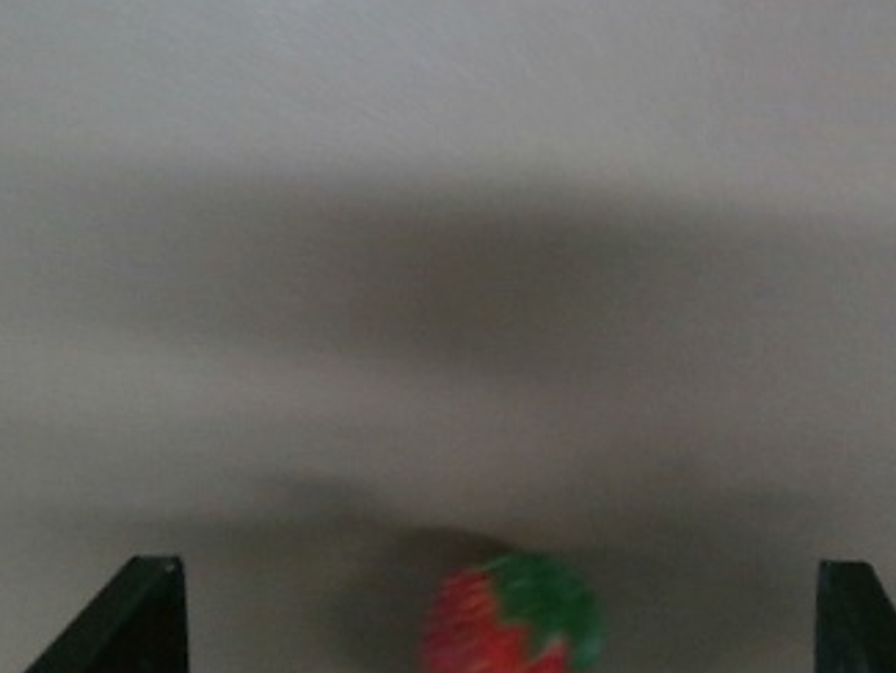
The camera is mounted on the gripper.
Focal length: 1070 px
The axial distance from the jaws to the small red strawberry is 2.8 centimeters.
